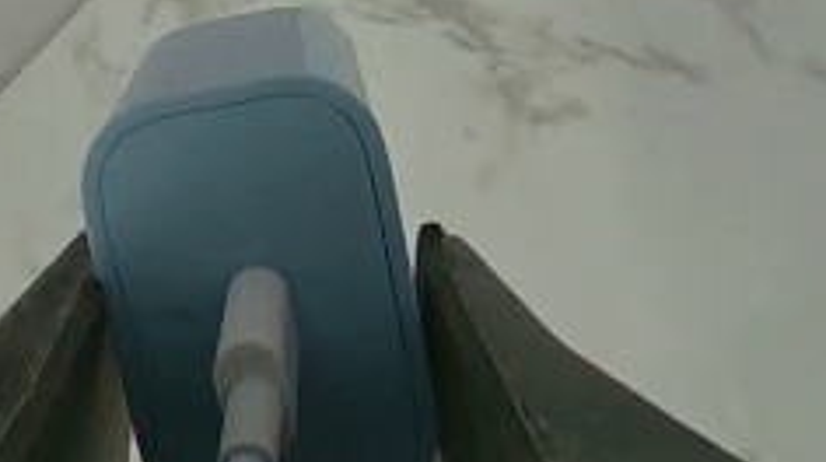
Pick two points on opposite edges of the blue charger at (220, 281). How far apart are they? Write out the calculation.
Real size: about 2.8 cm
Opposite edges: (109, 304), (404, 245)
Apparent size = sqrt((404 - 109)^2 + (304 - 245)^2) = 301 px
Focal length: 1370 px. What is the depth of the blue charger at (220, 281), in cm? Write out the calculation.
Depth = focal length * real size / apparent size = 1370 * 2.8 / 301 = 12.7 cm
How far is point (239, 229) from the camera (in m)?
0.125
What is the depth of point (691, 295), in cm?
26.7
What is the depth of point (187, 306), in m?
0.126
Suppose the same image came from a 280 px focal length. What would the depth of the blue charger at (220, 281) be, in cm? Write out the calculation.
Depth = focal length * real size / apparent size = 280 * 2.8 / 301 = 2.6 cm
